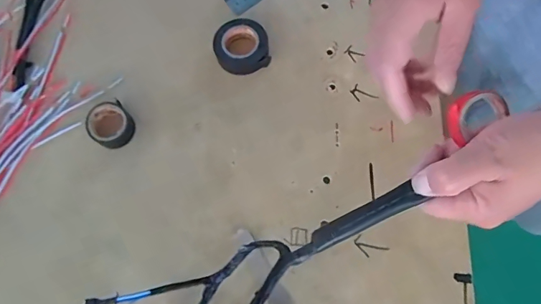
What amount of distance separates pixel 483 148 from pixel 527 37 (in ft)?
0.772

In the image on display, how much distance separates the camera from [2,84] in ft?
1.400

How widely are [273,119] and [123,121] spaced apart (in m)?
0.147

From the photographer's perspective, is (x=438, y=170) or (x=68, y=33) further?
(x=68, y=33)

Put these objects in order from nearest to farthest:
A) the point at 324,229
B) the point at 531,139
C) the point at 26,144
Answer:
the point at 531,139, the point at 324,229, the point at 26,144

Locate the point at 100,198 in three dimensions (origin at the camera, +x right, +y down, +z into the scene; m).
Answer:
(-0.159, 0.043, 0.392)

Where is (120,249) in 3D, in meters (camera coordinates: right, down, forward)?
(-0.136, 0.089, 0.379)

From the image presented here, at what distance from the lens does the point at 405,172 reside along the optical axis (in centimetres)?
38.4

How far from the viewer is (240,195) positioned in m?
0.392

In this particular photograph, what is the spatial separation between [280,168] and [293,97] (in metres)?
0.073

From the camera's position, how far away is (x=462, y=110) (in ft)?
0.858

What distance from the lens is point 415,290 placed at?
1.183ft

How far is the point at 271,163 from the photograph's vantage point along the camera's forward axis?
400 millimetres

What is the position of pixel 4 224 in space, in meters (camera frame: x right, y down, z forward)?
(-0.244, 0.066, 0.384)

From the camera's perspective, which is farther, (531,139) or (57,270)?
(57,270)

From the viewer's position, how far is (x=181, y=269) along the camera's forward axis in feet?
1.211

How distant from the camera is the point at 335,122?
408 mm

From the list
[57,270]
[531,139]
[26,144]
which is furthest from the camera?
[26,144]

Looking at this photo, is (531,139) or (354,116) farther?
(354,116)

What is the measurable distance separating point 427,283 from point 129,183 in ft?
0.934

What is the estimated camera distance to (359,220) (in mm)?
269

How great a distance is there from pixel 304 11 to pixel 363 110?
126 mm

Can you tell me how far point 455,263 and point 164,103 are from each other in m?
0.310
